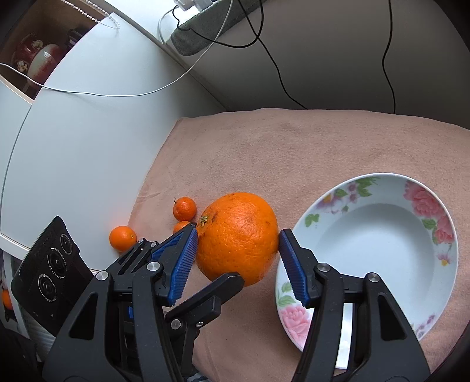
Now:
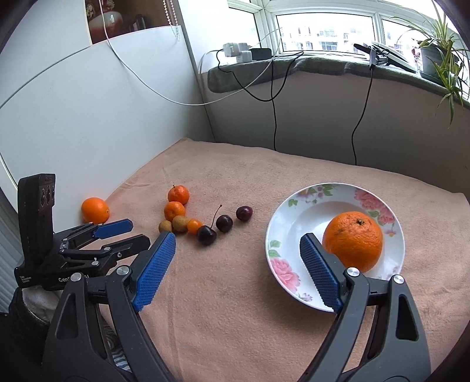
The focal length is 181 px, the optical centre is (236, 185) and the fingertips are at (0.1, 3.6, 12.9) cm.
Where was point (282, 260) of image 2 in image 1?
[297, 306]
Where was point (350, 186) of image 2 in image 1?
[398, 178]
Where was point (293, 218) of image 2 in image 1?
[315, 241]
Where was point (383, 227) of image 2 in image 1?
[437, 247]
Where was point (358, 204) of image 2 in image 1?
[408, 207]
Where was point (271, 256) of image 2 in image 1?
[283, 304]
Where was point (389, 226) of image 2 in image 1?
[444, 248]
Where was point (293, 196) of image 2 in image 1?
[313, 208]
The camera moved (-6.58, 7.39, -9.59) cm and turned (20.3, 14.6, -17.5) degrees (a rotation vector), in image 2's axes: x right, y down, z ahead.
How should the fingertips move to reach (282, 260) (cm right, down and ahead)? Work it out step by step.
In image 1: (297, 306)
Lens distortion: too large to triangulate
Depth by eye ≈ 18.5 cm
Right of the camera ≈ 5.1 cm
Down from the camera ≈ 8.3 cm
From the fingertips = (right, down, depth) - fingertips = (5.1, 8.3, 18.5) - (0.1, 3.6, 12.9) = (5.0, 4.7, 5.6) cm
Between the fingers? no
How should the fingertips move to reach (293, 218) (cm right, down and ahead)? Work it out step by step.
In image 1: (315, 241)
Lens distortion: large, but it mostly cancels out here
Without the rotation = (315, 241) rotated by (-20.3, -14.6, 17.5) degrees = (242, 335)
Disparity in y = 335 - 218 = 117 px
Pixels from centre = 335 - 185 = 150 px
Depth = (focal length * move down - pixels from centre * move ahead) / disparity = (181 * 7.39 - 150 * (-9.59)) / 117 = (1337.59 - (-1438.5)) / 117 = 2776.09 / 117 = 23.7 cm
Right of the camera ≈ 7.9 cm
Down from the camera ≈ 4.5 cm
From the fingertips = (right, down, depth) - fingertips = (7.9, 4.5, 23.7) - (0.1, 3.6, 12.9) = (7.8, 0.9, 10.8) cm
Between the fingers? no
